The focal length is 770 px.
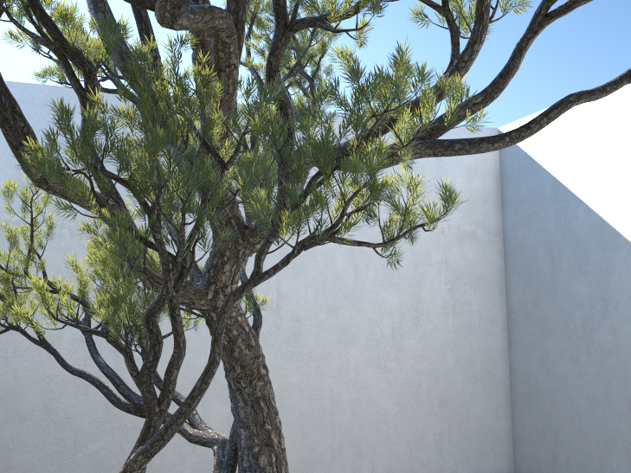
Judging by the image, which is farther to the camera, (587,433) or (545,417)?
(545,417)

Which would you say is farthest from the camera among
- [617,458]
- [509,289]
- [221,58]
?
[509,289]

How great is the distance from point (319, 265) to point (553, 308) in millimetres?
1730

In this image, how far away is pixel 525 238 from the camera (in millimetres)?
5772

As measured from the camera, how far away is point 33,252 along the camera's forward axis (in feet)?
7.95

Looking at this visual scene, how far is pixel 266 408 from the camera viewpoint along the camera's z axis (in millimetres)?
2024

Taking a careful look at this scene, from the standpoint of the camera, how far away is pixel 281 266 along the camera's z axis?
1.35m

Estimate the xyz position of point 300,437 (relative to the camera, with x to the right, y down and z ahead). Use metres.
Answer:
(-0.10, 1.37, 5.11)

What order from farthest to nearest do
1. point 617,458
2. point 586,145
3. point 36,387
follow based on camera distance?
point 586,145 > point 617,458 > point 36,387

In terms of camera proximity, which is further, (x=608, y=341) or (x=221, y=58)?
(x=608, y=341)

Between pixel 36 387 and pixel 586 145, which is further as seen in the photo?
pixel 586 145

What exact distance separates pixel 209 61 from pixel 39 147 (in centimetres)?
51

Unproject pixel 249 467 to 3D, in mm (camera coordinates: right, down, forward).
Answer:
(-174, 605, 1966)

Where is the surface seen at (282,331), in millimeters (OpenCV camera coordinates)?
(-223, 644, 5162)

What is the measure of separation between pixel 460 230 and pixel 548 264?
715 mm

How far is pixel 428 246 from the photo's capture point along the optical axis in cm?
573

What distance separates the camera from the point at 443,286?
5739 millimetres

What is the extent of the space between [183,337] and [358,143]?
1.75 ft

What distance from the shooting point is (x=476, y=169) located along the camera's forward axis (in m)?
6.00

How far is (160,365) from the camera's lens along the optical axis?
4801 mm

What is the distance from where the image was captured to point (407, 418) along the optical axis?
5465mm

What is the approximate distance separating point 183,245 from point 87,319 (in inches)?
47.1

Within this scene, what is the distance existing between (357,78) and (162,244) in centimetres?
44
